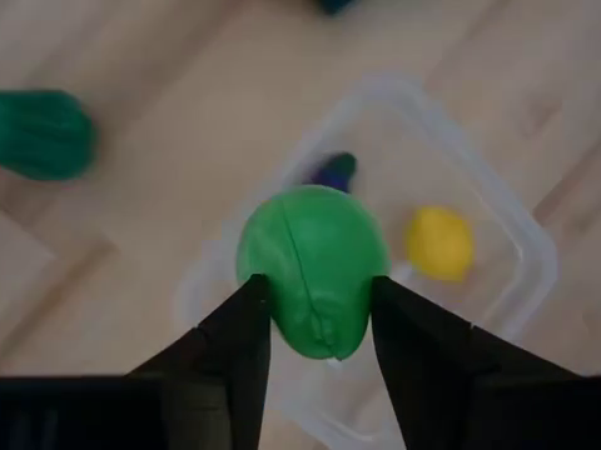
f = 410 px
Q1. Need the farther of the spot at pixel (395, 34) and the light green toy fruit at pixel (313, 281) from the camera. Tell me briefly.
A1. My answer is the spot at pixel (395, 34).

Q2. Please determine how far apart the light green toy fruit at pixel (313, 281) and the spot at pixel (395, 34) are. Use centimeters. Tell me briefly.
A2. Close to 22 centimetres.

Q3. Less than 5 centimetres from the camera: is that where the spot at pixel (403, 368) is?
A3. No

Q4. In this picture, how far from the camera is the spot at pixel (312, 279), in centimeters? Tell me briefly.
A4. Roughly 11 centimetres from the viewpoint.

